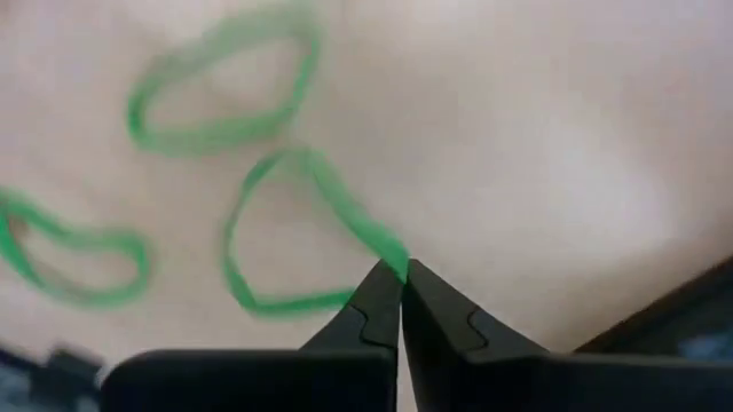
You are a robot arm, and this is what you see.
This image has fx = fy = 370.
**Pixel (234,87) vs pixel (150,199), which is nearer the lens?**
Of pixel (234,87) and pixel (150,199), the shallower in depth is pixel (234,87).

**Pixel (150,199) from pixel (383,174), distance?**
Pixel (150,199) and pixel (383,174) sit about 3.8 in from each other.

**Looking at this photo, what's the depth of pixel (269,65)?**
Pixel (269,65) lies at roughly 5.0 in from the camera.

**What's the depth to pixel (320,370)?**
Relative to the camera, pixel (320,370) sits at a depth of 1.4 in.

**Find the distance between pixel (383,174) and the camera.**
In this image, the depth of pixel (383,174) is roughly 5.9 in.

